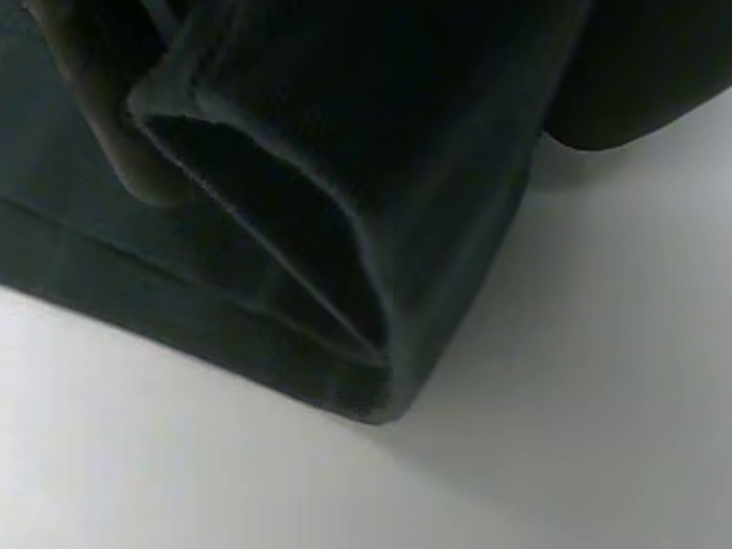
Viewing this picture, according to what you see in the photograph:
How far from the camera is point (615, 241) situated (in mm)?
188

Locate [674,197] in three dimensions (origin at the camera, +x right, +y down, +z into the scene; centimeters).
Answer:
(6.9, -1.7, 18.9)

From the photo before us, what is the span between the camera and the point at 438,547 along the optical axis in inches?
6.90

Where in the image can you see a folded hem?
(396, 53)

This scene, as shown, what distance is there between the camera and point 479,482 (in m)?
0.18

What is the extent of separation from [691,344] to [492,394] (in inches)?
1.70

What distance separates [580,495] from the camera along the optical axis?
0.17 meters

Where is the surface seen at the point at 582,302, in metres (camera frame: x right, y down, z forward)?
(0.047, 0.006, 0.185)

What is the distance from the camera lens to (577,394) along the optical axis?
18.0 centimetres

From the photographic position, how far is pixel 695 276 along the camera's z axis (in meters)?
0.18

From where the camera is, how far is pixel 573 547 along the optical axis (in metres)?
0.17

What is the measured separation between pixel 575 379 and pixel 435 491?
3.7cm

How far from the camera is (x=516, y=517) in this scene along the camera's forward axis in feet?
0.57
